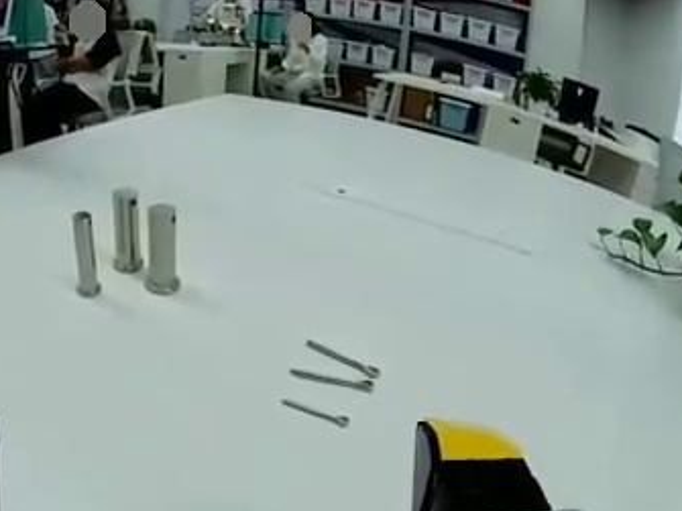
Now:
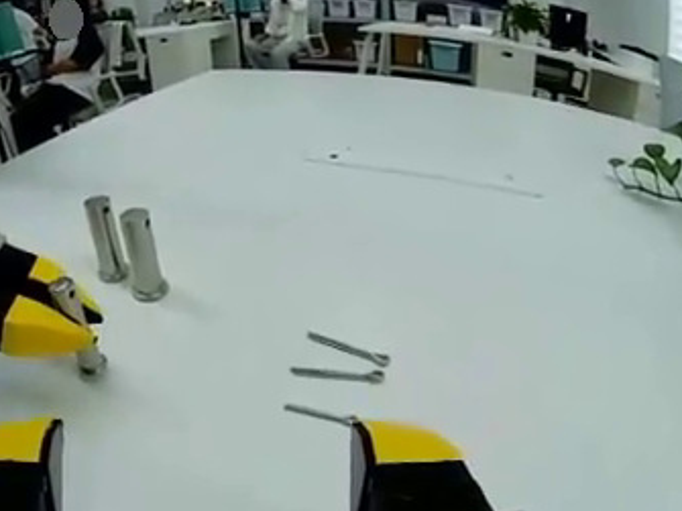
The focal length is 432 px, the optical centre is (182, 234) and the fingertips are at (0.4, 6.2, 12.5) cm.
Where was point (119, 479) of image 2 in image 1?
[118, 452]
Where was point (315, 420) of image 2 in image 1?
[309, 417]
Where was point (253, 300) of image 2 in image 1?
[258, 305]
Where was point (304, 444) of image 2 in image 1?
[298, 438]
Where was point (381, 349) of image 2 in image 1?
[372, 362]
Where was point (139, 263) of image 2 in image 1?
[156, 257]
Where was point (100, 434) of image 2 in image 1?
[100, 410]
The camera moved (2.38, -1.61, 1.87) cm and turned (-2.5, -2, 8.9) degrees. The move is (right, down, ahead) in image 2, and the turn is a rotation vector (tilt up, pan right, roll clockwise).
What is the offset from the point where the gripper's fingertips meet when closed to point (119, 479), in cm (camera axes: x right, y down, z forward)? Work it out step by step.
Same point in image 1: (118, 452)
Lens distortion: too large to triangulate
Estimated depth: about 18.3 cm
Right of the camera: about -3.0 cm
Down from the camera: about 11.8 cm
From the fingertips = (right, down, depth) - fingertips = (-3.0, 11.8, 18.3) - (0.4, 6.2, 12.5) = (-3.4, 5.6, 5.8) cm
Between the fingers? no
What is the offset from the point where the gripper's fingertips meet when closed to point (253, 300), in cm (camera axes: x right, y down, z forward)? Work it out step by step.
Same point in image 1: (258, 305)
Lens distortion: small
With the camera's turn undone = (258, 305) rotated by (2.5, 2, -8.9) degrees = (282, 273)
Shift in x = 282 - 253 = 29 px
Pixels from centre = 282 - 182 = 100 px
Depth = (focal length * move right - pixels from centre * move ahead) / shift = (432 * 2.38 - 100 * 1.87) / 29 = (1028.16 - 187) / 29 = 841.16 / 29 = 29.0 cm
Right of the camera = (x - centre x) * depth / focal length = (253 - 182) * 29.0 / 432 = 4.8 cm
Down from the camera = (y - centre y) * depth / focal length = (300 - 234) * 29.0 / 432 = 4.4 cm
From the fingertips = (right, down, depth) - fingertips = (4.8, 4.4, 29.0) - (0.4, 6.2, 12.5) = (4.4, -1.8, 16.5) cm
Between the fingers? no
